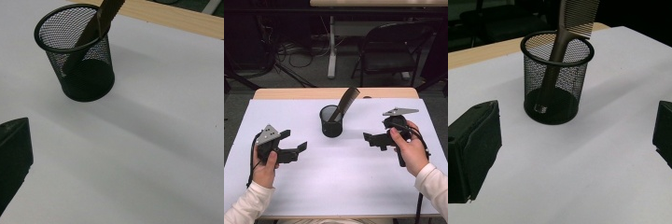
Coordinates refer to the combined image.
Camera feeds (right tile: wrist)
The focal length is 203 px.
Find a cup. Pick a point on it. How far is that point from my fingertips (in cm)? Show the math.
Where the fingertips would meet: at (582, 115), depth ≈ 11.2 cm
Cup: at (555, 79), depth ≈ 23.6 cm
Ahead = object depth − fingertip depth = 23.6 − 11.2 = 12.4 cm
Right of the fingertips ≈ -2.0 cm
Down from the fingertips ≈ -4.0 cm
Straight-line distance = √(ahead² + right² + down²) = √(12.4² + (-2.0)² + (-4.0)²) = 13.2 cm
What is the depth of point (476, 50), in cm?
45.0
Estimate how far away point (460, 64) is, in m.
0.402
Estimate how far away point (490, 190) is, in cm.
20.9
